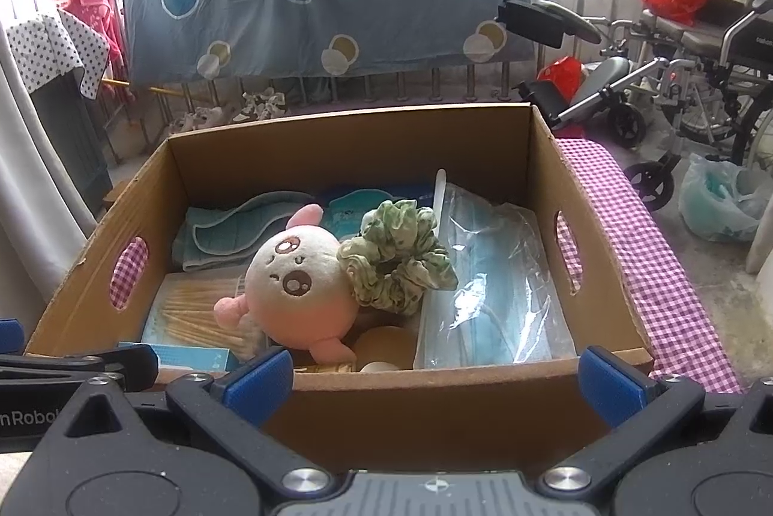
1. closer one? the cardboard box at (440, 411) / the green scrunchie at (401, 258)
The cardboard box.
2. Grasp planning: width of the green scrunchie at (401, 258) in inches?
3 inches.
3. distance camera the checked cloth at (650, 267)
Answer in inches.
15 inches.
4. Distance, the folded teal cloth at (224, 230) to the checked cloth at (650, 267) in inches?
16 inches.
